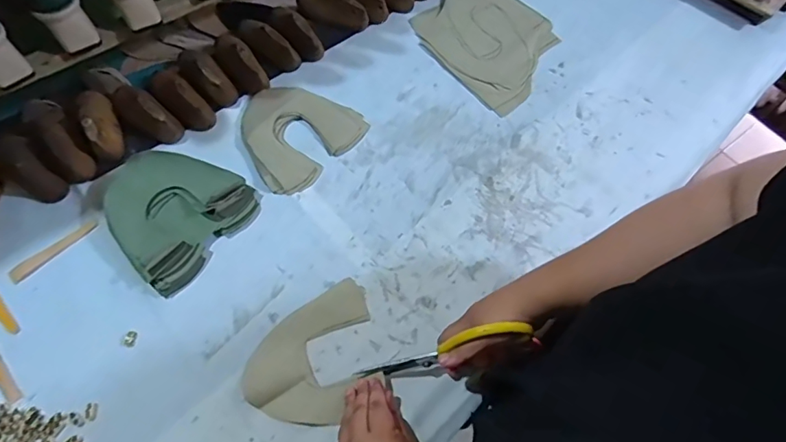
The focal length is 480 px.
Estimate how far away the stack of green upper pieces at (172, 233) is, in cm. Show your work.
Edge pixels: (140, 275), (240, 175)
Actual size ≈ 19.3 cm
Size in the image = √((240 - 140)² + (275 - 175)²) = 141 px
Distance from the camera = focal length · actual size / size in the image = 480 · 19.3 / 141 = 65.7 cm
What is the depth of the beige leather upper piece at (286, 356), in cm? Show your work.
Edge pixels: (346, 278), (288, 422)
Actual size ≈ 18.7 cm
Size in the image = √((346 - 288)² + (422 - 278)²) = 155 px
Distance from the camera = focal length · actual size / size in the image = 480 · 18.7 / 155 = 57.9 cm
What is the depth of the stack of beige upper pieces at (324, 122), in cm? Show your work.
Edge pixels: (269, 189), (355, 110)
Actual size ≈ 17.8 cm
Size in the image = √((355 - 269)² + (189 - 110)²) = 117 px
Distance from the camera = focal length · actual size / size in the image = 480 · 17.8 / 117 = 73.0 cm
